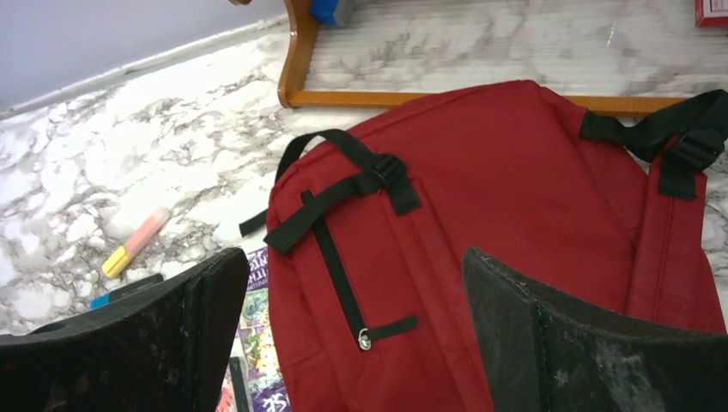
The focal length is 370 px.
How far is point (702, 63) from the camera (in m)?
0.37
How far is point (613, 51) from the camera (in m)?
0.40
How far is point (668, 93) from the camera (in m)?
0.37
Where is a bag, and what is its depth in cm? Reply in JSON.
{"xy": [514, 172], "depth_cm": 34.6}
